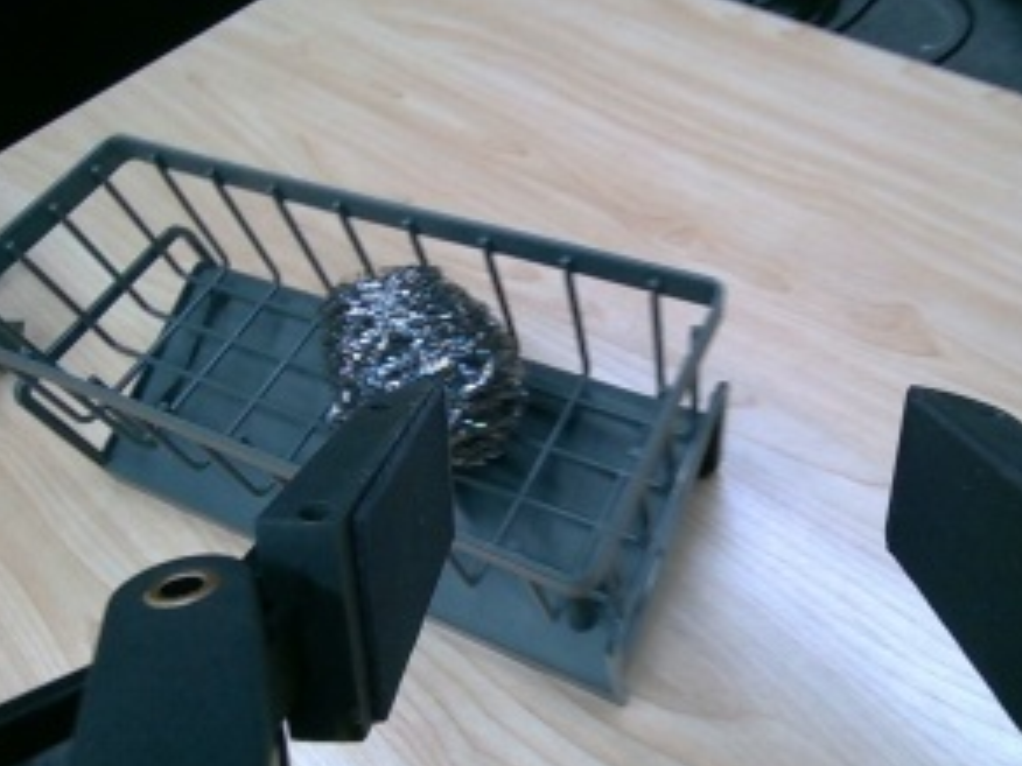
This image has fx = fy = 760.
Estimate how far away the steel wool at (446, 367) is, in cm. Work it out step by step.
Real size ≈ 5.3 cm
Edge pixels: (327, 367), (523, 367)
Size in the image = 523 - 327 = 196 px
Distance = focal length · real size / size in the image = 760 · 5.3 / 196 = 20.6 cm
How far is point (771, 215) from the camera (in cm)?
35.6
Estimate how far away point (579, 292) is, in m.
0.341
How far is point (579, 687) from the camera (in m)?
0.246
